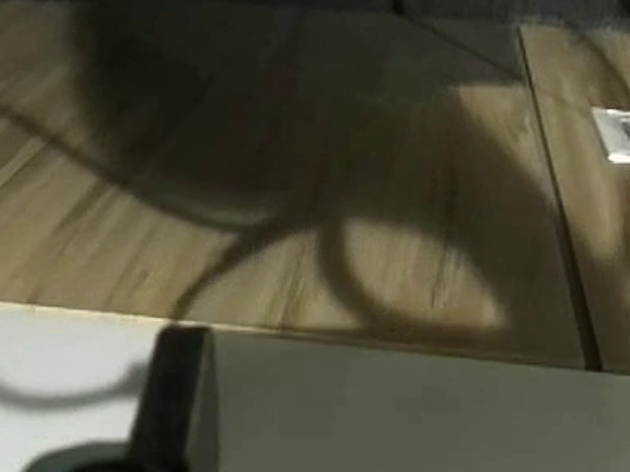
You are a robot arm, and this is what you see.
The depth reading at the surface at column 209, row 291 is thirty inches.
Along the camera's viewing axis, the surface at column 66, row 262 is thirty-one inches out.
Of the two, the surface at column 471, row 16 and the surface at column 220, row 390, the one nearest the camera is the surface at column 220, row 390.
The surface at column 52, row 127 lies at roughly forty-one inches from the camera.
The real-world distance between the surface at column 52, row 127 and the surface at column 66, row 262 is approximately eleven inches.
